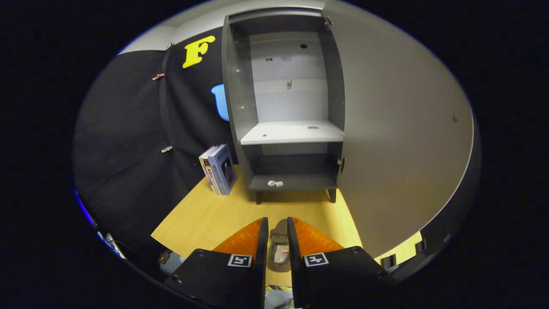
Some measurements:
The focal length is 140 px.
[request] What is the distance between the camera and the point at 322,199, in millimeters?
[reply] 577 mm
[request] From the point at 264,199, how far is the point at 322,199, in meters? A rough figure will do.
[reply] 0.26 m
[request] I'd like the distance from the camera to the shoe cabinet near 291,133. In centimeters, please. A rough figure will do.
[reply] 46 cm
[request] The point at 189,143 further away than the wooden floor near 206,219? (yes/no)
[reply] Yes
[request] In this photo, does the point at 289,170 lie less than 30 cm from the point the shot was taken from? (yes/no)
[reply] No
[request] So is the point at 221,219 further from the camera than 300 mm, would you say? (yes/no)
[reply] Yes
